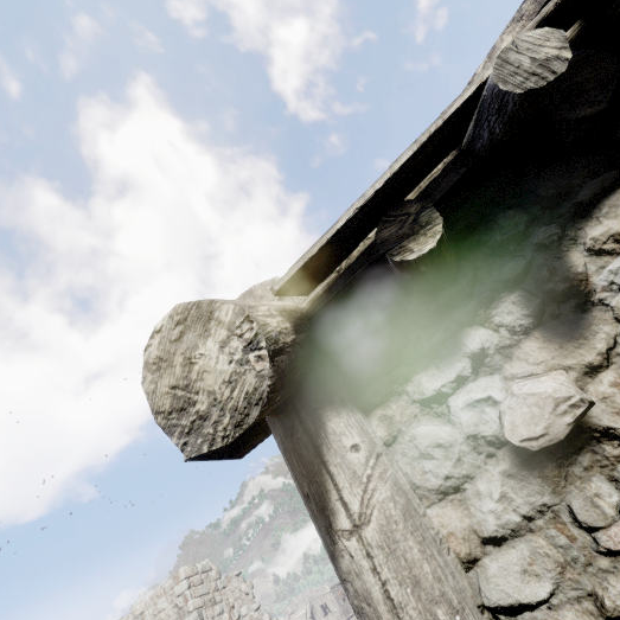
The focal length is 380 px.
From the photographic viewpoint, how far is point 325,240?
161 cm

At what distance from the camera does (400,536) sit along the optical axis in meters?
1.46

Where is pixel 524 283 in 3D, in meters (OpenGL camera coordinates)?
(0.97, 0.12, -1.69)

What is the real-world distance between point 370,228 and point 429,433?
3.55 feet

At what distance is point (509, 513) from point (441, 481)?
10.2 inches

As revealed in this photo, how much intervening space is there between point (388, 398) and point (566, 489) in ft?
2.47

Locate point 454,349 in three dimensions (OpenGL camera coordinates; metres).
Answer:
(0.67, -0.18, -1.74)

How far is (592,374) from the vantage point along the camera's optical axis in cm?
144

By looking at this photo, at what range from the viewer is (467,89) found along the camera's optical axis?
149 cm

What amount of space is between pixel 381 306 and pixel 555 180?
1.01m

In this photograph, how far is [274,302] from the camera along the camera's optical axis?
2025mm

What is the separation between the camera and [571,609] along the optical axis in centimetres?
122

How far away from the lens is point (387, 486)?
62.2 inches

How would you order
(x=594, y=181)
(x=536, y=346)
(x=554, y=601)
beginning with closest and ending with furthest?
(x=554, y=601) → (x=536, y=346) → (x=594, y=181)

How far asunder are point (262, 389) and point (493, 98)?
1359 millimetres

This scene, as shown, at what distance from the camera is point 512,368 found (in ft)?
5.20

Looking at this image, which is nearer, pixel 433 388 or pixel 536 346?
pixel 536 346

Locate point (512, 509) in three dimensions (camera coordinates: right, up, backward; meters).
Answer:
(0.76, -0.75, -1.41)

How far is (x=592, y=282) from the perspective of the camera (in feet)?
5.07

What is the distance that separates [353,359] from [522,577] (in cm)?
109

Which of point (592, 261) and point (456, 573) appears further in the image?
point (592, 261)

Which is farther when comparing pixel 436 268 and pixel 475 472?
pixel 436 268

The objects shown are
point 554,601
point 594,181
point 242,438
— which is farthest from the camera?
point 242,438
